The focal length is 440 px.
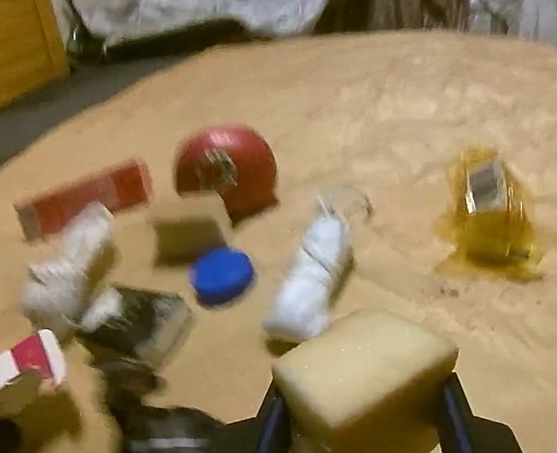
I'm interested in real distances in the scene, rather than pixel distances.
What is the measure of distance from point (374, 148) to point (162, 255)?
22.1cm

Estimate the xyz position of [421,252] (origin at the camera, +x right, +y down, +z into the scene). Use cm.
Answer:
(8.2, 1.5, 24.4)

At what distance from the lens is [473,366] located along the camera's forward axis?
165mm

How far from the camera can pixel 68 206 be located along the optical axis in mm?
345

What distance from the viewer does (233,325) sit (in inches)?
8.65

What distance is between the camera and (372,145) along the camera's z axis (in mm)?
407

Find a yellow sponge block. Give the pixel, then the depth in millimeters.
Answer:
(365, 422), 90 millimeters

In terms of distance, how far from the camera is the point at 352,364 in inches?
3.90

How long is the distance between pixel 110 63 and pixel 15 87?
42.1 centimetres

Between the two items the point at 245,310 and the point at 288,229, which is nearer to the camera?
the point at 245,310

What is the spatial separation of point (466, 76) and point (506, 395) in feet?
2.00

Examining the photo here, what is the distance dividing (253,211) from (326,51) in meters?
0.79

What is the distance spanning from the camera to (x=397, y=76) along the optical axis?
26.39 inches

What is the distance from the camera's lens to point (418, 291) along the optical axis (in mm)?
215

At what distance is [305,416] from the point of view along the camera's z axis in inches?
3.69

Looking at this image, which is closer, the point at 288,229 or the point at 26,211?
the point at 288,229

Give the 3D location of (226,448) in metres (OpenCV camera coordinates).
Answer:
(-0.013, 0.047, 0.085)

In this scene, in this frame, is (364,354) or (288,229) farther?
(288,229)
